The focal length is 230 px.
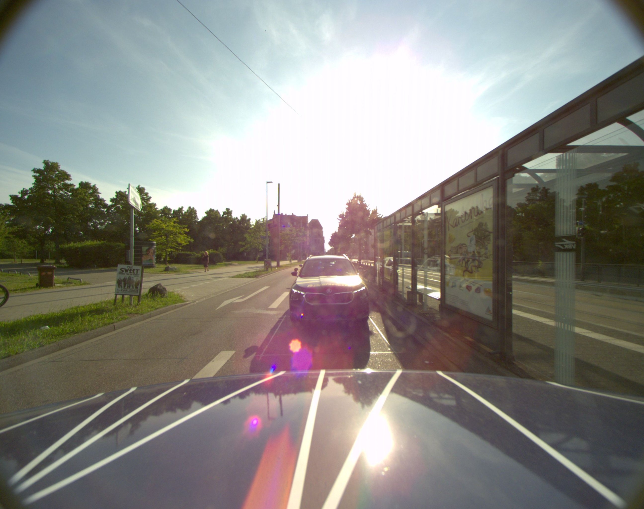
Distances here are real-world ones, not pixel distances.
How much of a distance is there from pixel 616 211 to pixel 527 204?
25.4 meters

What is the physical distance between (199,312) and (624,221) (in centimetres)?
3049

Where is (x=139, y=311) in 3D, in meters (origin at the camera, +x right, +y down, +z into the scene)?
(-5.28, 1.55, 6.50)

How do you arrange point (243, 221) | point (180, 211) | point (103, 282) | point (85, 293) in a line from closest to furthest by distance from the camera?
point (85, 293), point (103, 282), point (180, 211), point (243, 221)

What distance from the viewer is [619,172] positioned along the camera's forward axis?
9.66 ft

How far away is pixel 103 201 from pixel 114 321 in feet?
155

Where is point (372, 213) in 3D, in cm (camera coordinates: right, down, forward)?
(357, -312, 1639)

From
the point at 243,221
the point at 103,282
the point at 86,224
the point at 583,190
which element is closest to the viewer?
the point at 583,190

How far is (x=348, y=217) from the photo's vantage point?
16565mm

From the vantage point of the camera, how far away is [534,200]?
4.17 metres

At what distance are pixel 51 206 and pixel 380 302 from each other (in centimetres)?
4432

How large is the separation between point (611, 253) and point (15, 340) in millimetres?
34652

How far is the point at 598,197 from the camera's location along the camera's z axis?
17.9 meters

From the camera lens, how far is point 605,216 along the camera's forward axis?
19195 mm

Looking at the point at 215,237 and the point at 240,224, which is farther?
the point at 240,224

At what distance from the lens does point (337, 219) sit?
16.6 metres

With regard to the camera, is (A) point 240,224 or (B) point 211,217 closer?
(B) point 211,217

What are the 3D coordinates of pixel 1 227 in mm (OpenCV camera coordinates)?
(-23023, -2093, 16194)

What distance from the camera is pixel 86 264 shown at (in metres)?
22.2

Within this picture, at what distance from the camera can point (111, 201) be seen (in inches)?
1638

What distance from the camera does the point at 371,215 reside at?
16.7 meters

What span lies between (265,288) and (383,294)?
20.4 ft

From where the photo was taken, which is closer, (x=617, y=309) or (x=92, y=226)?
(x=617, y=309)
